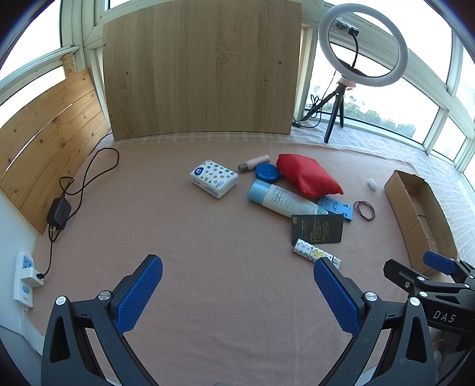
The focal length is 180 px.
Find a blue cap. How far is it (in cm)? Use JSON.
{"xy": [258, 191], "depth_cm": 30.2}
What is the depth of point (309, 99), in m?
0.492
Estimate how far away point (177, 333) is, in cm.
18.1
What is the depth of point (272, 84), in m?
0.390
